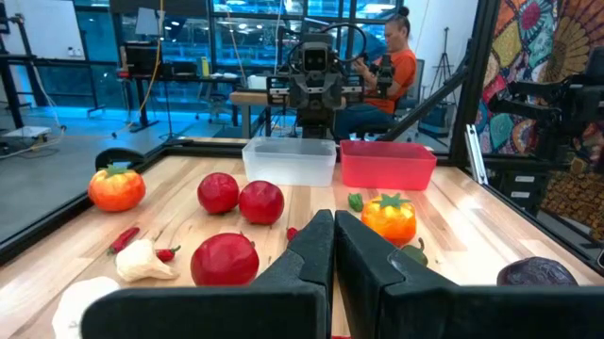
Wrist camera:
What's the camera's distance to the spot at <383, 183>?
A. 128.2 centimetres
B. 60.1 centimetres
B.
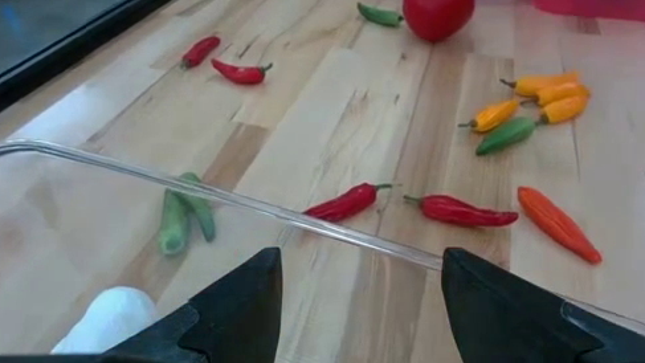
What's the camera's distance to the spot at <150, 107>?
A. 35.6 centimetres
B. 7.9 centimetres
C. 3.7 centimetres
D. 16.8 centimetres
A.
